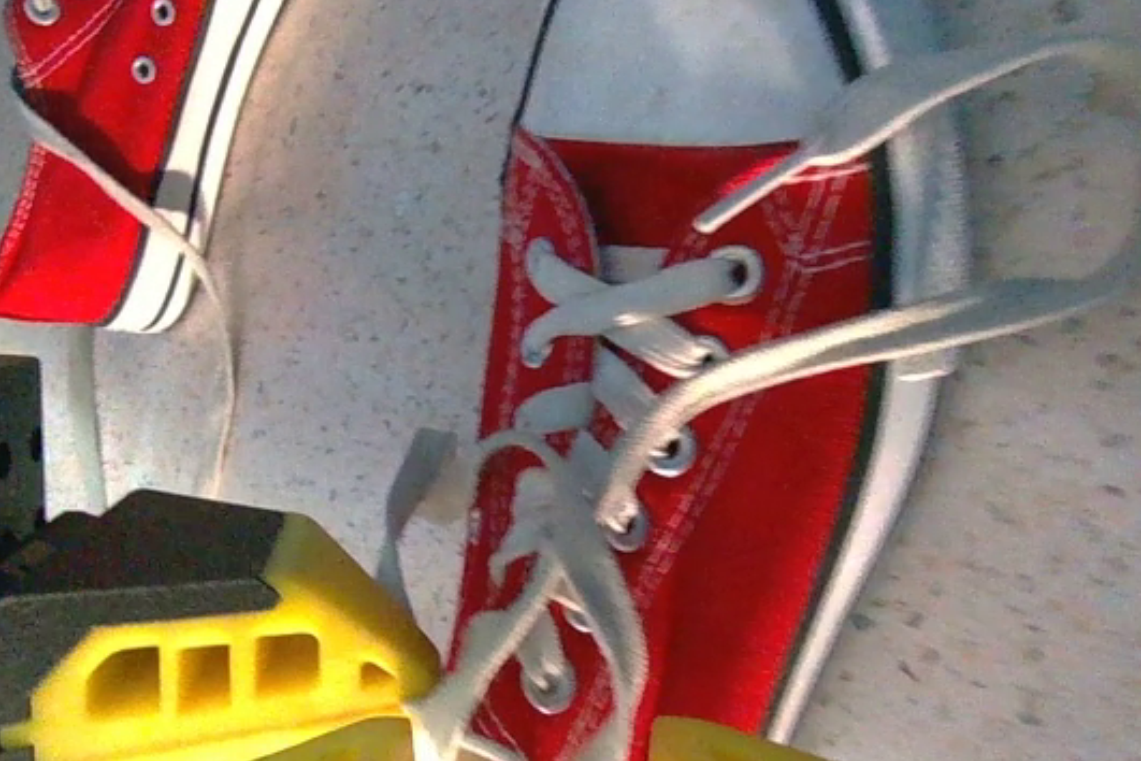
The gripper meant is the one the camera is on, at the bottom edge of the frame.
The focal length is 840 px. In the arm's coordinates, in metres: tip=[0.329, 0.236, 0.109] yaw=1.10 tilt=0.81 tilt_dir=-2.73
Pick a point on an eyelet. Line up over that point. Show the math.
Eyelet: at (551, 695)
Spot straight below the gripper: (777, 650)
Gap right in the picture ≈ -0.027 m
Gap up in the picture ≈ -0.005 m
Picture right, in the arm's axes = (cos(yaw), sin(yaw)) = (cos(1.10), sin(1.10)) = (0.454, 0.891)
Picture up, in the arm's axes = (-sin(yaw), cos(yaw)) = (-0.891, 0.454)
Move = gap right · picture right + gap up · picture up = -0.027 · (0.454, 0.891) + (-0.005) · (-0.891, 0.454) = (-0.008, -0.026) m
Target = tip + move = (0.329, 0.236) + (-0.008, -0.026) = (0.321, 0.210) m
Length of the move = √((-0.008)² + (-0.026)²) = 0.027 m
Lined up before the move (within 0.02 m)? 0.027 ≥ 0.02, so no
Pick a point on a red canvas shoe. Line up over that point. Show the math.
Red canvas shoe: at (140, 24)
Spot straight below the gripper: (777, 650)
Gap right in the picture ≈ -0.200 m
Gap up in the picture ≈ 0.175 m
Picture right, in the arm's axes = (cos(yaw), sin(yaw)) = (cos(1.10), sin(1.10)) = (0.454, 0.891)
Picture up, in the arm's axes = (-sin(yaw), cos(yaw)) = (-0.891, 0.454)
Move = gap right · picture right + gap up · picture up = -0.200 · (0.454, 0.891) + 0.175 · (-0.891, 0.454) = (-0.247, -0.099) m
Target = tip + move = (0.329, 0.236) + (-0.247, -0.099) = (0.082, 0.137) m
Length of the move = √((-0.247)² + (-0.099)²) = 0.266 m
Lined up before the move (within 0.02 m)? 0.266 ≥ 0.02, so no
